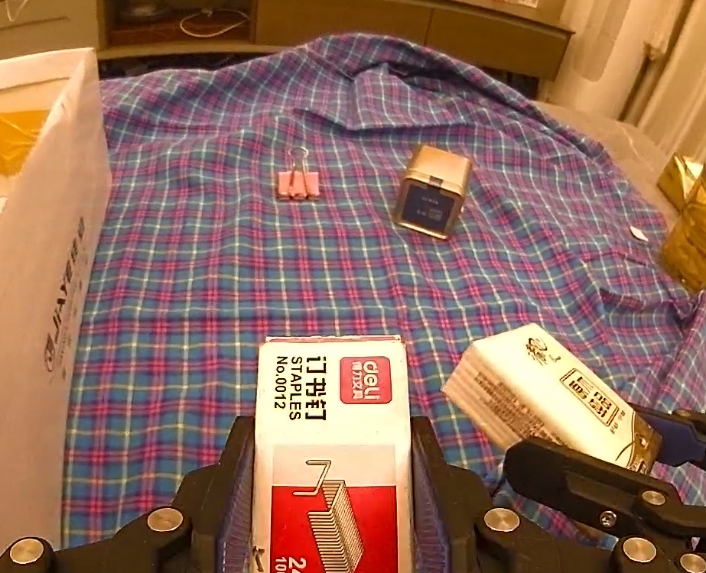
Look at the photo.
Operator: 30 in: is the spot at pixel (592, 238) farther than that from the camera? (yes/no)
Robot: No
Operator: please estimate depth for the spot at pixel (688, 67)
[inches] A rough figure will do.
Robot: About 55 in
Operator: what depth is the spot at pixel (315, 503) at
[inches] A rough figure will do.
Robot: About 4 in
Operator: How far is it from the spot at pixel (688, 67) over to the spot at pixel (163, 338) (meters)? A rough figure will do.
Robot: About 2.08 m
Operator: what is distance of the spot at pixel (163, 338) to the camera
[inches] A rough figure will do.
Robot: About 10 in
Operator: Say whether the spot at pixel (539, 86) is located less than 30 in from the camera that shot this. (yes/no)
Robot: No
